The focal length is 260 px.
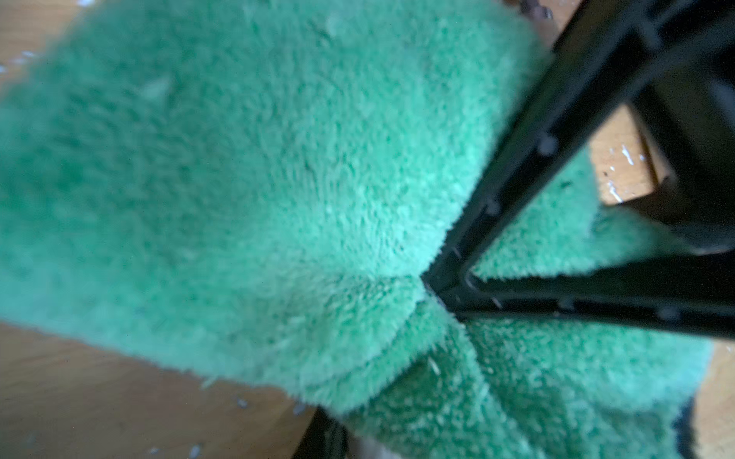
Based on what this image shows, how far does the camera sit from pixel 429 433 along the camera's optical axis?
52 mm

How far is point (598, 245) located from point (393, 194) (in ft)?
0.15

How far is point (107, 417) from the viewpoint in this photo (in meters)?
0.08

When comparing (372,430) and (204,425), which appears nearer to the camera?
(372,430)

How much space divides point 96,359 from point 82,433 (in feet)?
0.06

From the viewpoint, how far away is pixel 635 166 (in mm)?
156

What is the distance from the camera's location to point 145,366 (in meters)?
0.08

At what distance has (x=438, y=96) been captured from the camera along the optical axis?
0.164ft

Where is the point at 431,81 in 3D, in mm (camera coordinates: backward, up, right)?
(-49, 26, 12)

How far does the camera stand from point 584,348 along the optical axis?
58 mm

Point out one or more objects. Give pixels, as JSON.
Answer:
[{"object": "rag", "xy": [277, 178]}]

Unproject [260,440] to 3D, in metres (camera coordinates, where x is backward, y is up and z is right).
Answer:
(-0.089, -0.067, -0.036)

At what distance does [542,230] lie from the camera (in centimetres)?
5.7

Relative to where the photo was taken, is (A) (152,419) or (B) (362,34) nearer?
(B) (362,34)

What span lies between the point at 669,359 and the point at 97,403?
6.05 inches

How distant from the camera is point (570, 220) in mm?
55

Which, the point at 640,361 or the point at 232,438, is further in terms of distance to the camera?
the point at 232,438
